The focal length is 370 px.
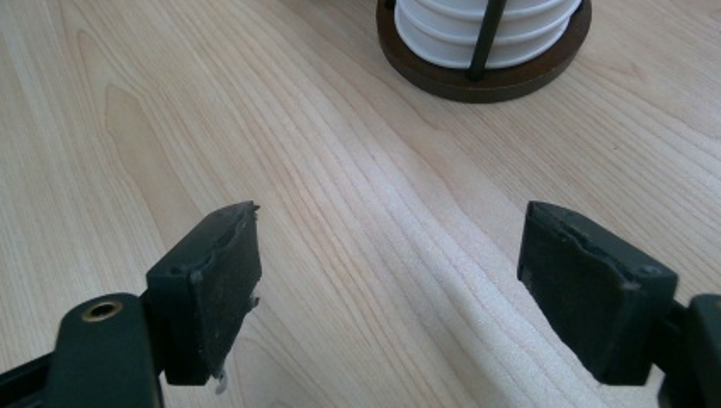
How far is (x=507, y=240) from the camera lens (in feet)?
0.511

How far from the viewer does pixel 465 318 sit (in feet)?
0.479

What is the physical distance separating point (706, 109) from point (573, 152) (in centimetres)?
6.3

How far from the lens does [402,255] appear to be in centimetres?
15.9

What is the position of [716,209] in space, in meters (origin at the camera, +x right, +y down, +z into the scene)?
(0.146, 0.003, 0.150)

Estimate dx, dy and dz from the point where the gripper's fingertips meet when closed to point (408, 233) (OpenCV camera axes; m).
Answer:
(0.013, 0.007, 0.050)

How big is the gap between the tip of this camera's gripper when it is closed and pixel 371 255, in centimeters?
5.1

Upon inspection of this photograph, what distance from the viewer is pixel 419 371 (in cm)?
14.1

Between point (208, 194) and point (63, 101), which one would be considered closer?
point (208, 194)

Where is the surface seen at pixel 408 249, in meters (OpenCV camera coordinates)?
(0.021, 0.020, 0.159)

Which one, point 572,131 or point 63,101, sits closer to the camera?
point 572,131

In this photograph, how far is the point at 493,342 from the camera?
0.142 m

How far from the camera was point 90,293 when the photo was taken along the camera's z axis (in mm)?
170

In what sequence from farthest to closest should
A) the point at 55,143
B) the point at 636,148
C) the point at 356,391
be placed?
the point at 55,143 → the point at 636,148 → the point at 356,391

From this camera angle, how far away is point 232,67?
0.695ft

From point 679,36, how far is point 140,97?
11.33 inches

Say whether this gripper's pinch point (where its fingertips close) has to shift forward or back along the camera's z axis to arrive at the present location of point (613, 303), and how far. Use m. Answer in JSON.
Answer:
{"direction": "back", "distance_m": 0.046}

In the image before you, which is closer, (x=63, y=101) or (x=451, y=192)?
(x=451, y=192)

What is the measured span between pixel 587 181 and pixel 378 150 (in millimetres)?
94

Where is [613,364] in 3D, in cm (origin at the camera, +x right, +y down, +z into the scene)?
(4.7, 3.0, 6.8)

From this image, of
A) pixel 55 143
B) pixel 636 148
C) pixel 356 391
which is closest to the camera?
pixel 356 391

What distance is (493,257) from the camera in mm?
154

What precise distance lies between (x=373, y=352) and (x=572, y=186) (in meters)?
0.111

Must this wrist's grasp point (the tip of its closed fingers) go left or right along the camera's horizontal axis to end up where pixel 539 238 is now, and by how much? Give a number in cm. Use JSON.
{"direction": "right", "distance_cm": 3.4}

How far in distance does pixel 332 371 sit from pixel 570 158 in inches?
5.43

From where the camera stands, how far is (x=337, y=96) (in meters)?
0.195

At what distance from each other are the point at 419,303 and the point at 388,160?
0.067 metres
